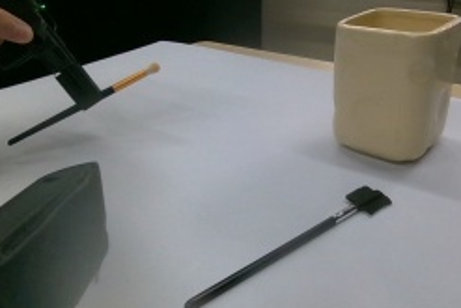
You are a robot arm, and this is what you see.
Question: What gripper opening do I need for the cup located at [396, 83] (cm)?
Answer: 9.6 cm

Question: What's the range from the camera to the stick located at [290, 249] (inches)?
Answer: 10.2 in

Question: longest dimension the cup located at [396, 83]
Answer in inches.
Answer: 5.3 in

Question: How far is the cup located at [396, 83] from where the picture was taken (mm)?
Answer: 304 mm

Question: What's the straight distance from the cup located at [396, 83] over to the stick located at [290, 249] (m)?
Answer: 0.147 m

